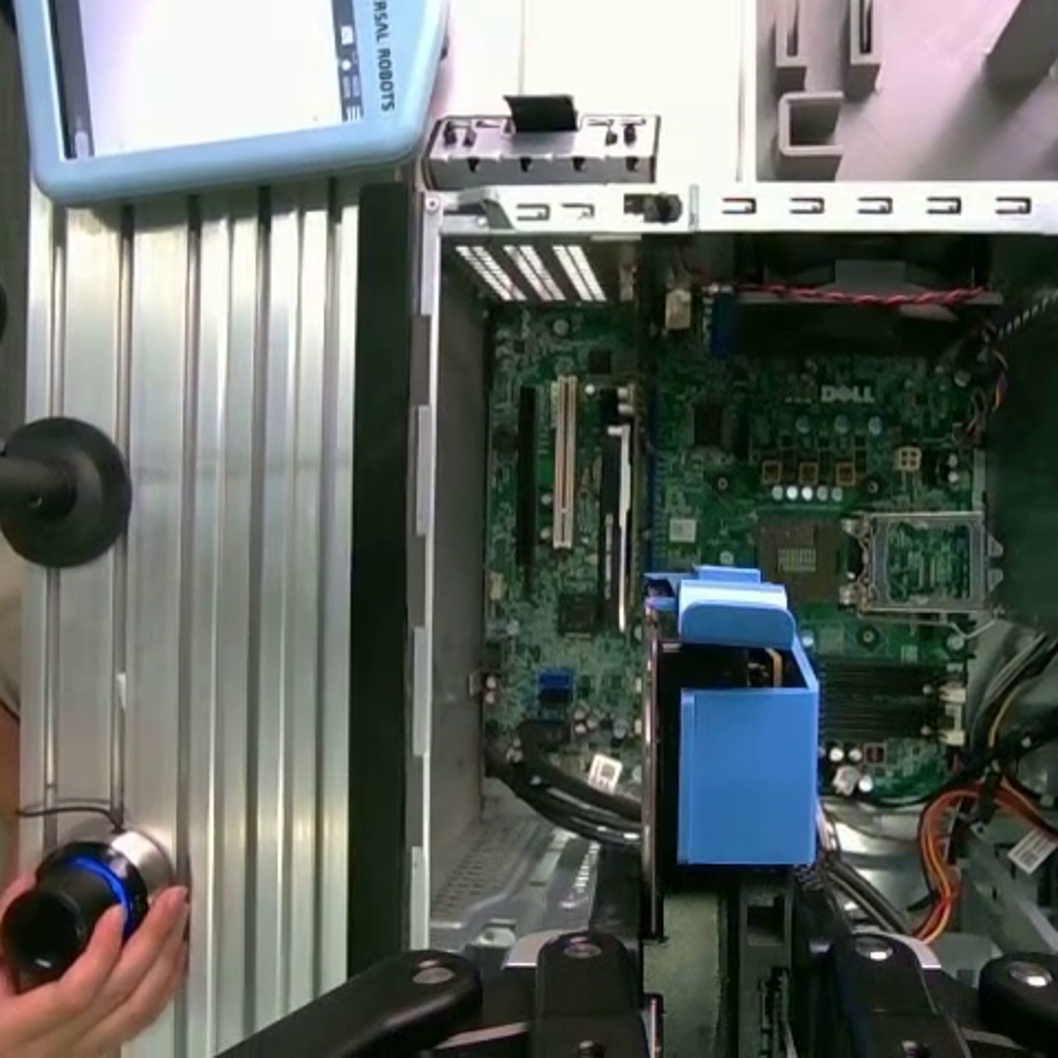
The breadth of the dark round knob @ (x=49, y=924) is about 4.0 centimetres.
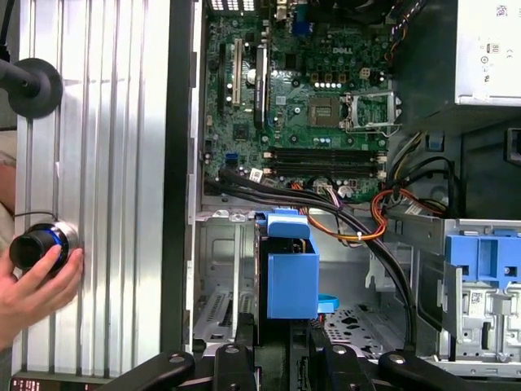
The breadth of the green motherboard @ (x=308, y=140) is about 24.3 centimetres.
